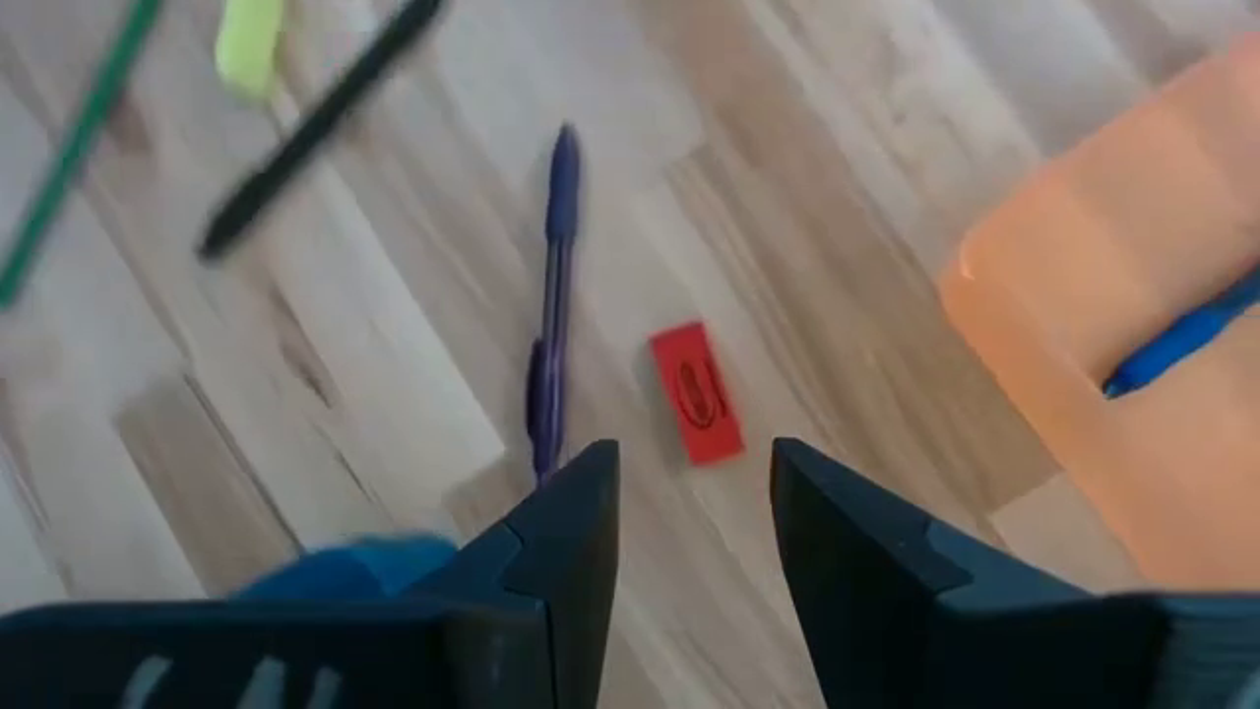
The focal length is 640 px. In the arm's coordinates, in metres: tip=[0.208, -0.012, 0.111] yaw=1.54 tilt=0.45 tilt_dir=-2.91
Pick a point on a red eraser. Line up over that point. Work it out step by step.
Red eraser: at (695, 394)
Going straight down, the gripper lands at: (713, 432)
Gap right in the image ≈ -0.006 m
Gap up in the image ≈ 0.013 m
Image right, in the arm's axes = (cos(yaw), sin(yaw)) = (cos(1.54), sin(1.54)) = (0.031, 1.000)
Image up, in the arm's axes = (-sin(yaw), cos(yaw)) = (-1.000, 0.031)
Move = gap right × image right + gap up × image up = -0.006 × (0.031, 1.000) + 0.013 × (-1.000, 0.031) = (-0.013, -0.006) m
Goal = tip + move = (0.208, -0.012) + (-0.013, -0.006) = (0.195, -0.018) m
Length of the move = √((-0.013)² + (-0.006)²) = 0.014 m
Lined up before the move (within 0.02 m)? 0.014 < 0.02, so yes
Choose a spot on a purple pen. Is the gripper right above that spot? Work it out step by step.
Purple pen: at (552, 296)
Going straight down, the gripper lands at: (713, 432)
Gap right in the image ≈ -0.060 m
Gap up in the image ≈ 0.049 m
Image right, in the arm's axes = (cos(yaw), sin(yaw)) = (cos(1.54), sin(1.54)) = (0.031, 1.000)
Image up, in the arm's axes = (-sin(yaw), cos(yaw)) = (-1.000, 0.031)
Move = gap right × image right + gap up × image up = -0.060 × (0.031, 1.000) + 0.049 × (-1.000, 0.031) = (-0.051, -0.058) m
Goal = tip + move = (0.208, -0.012) + (-0.051, -0.058) = (0.157, -0.070) m
Length of the move = √((-0.051)² + (-0.058)²) = 0.077 m
Lined up (within 0.02 m)? 0.077 ≥ 0.02, so no
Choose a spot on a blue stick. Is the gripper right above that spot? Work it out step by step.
Blue stick: at (1182, 345)
Going straight down, the gripper lands at: (713, 432)
Gap right in the image ≈ 0.157 m
Gap up in the image ≈ 0.031 m
Image right, in the arm's axes = (cos(yaw), sin(yaw)) = (cos(1.54), sin(1.54)) = (0.031, 1.000)
Image up, in the arm's axes = (-sin(yaw), cos(yaw)) = (-1.000, 0.031)
Move = gap right × image right + gap up × image up = 0.157 × (0.031, 1.000) + 0.031 × (-1.000, 0.031) = (-0.026, 0.158) m
Goal = tip + move = (0.208, -0.012) + (-0.026, 0.158) = (0.182, 0.146) m
Length of the move = √((-0.026)² + 0.158²) = 0.160 m
Lined up (within 0.02 m)? 0.160 ≥ 0.02, so no
